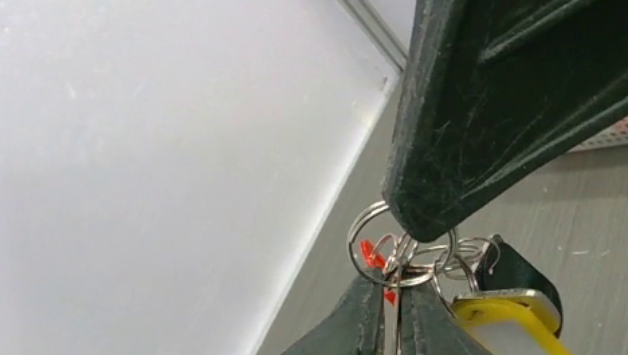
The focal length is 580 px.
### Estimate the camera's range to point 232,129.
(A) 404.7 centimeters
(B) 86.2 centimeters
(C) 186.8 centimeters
B

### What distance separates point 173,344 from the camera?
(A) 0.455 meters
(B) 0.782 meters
B

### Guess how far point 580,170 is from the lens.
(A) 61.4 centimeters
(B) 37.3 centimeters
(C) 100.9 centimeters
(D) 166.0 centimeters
A

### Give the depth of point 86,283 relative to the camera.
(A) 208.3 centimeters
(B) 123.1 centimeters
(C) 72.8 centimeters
C

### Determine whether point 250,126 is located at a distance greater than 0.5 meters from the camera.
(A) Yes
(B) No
A

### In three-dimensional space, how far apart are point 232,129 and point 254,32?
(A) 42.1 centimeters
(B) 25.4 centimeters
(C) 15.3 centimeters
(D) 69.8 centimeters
C

